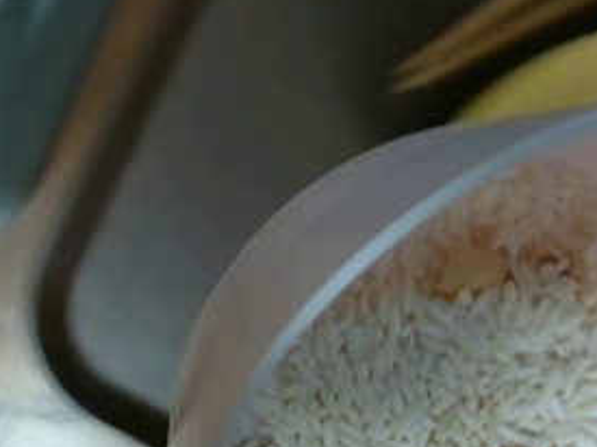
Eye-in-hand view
- the spot at (53, 7) camera distance: 215 millimetres.
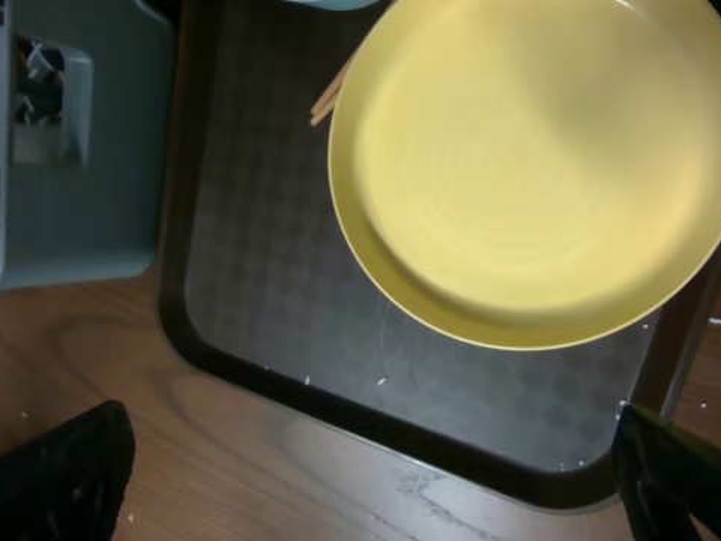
- the spot at (111, 371) camera distance: 368 millimetres.
